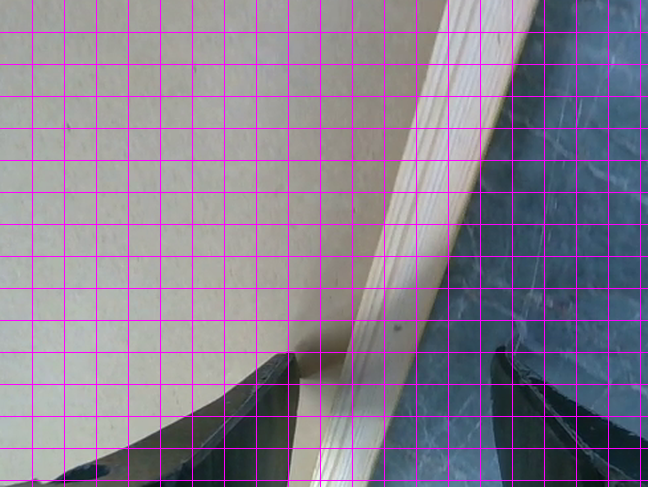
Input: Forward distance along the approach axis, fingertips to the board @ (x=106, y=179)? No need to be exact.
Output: ~0.04 metres
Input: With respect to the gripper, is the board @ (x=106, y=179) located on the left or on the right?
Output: left
